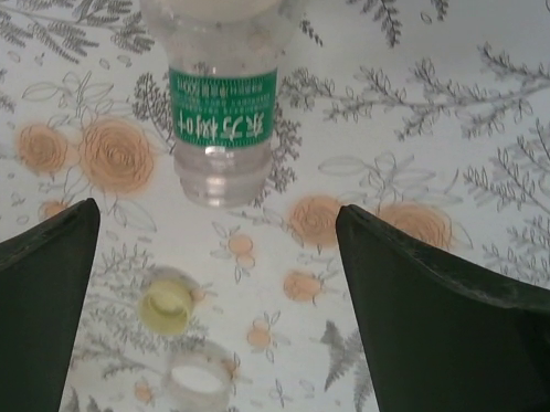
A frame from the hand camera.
With y measured upward from the image's bottom edge, which of the whitish cap at pixel (x=199, y=374) or the pale yellow cap at pixel (x=166, y=305) comes first when sorting by y ascending?
Options: the whitish cap | the pale yellow cap
the whitish cap
Rotating the picture 90 degrees counterclockwise, which would sit farther left, the pale yellow cap at pixel (x=166, y=305) or the whitish cap at pixel (x=199, y=374)?
Options: the whitish cap | the pale yellow cap
the pale yellow cap
